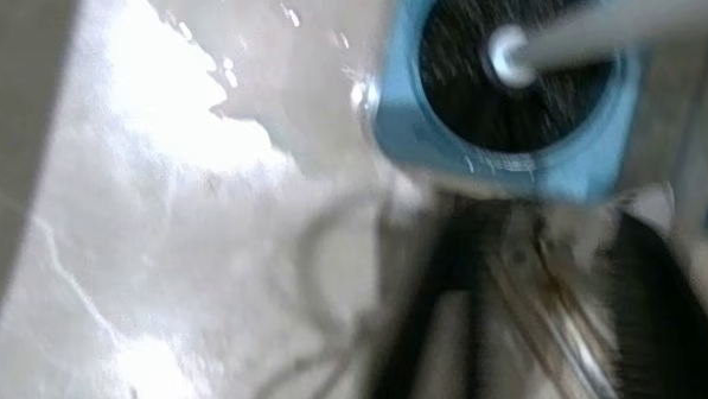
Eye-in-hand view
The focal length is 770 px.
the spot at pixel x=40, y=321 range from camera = 46.4 cm.
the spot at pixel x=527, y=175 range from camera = 29.9 cm.
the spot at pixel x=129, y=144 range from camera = 45.8 cm.
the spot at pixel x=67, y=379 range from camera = 46.7 cm.
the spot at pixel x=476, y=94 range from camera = 29.8 cm.
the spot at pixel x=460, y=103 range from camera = 29.8 cm.
